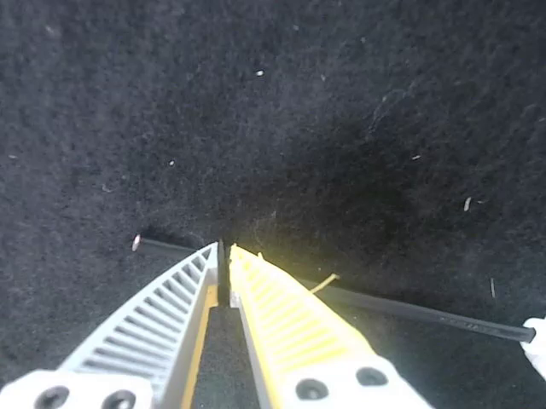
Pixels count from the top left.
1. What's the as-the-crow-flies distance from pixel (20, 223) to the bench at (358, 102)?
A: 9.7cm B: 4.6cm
A: 9.7cm
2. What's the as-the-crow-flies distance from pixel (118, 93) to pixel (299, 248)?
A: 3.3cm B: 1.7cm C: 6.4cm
C: 6.4cm
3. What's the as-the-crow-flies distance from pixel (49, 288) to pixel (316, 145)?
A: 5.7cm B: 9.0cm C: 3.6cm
B: 9.0cm
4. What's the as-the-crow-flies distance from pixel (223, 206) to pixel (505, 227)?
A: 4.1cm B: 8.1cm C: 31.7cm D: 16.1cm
B: 8.1cm
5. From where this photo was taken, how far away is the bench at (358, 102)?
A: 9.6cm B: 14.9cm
A: 9.6cm
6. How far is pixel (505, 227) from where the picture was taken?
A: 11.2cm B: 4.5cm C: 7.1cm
A: 11.2cm
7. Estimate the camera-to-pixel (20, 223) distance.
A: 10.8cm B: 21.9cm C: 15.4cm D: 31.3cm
A: 10.8cm
